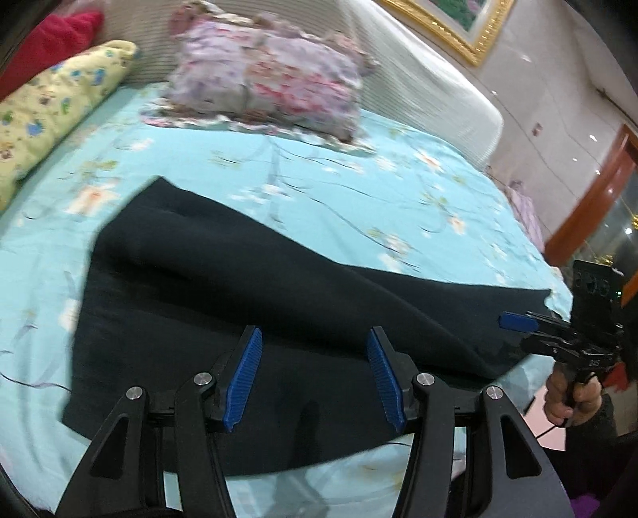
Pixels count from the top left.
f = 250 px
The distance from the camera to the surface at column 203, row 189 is 24.5 cm.
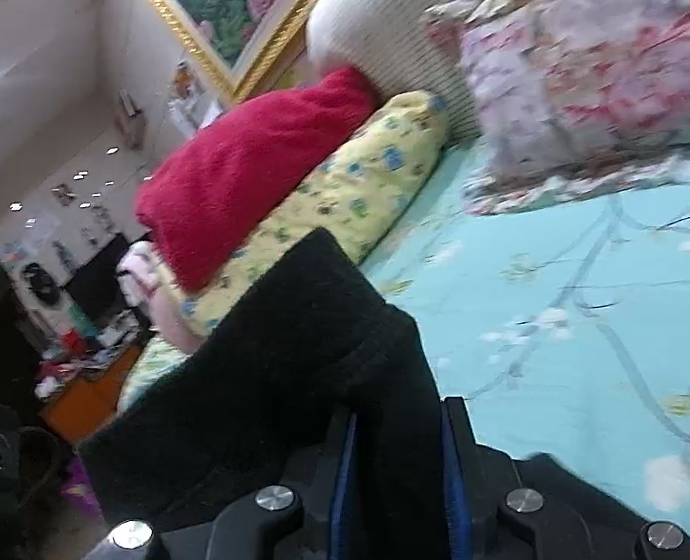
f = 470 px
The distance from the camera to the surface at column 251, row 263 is 65.9 cm.
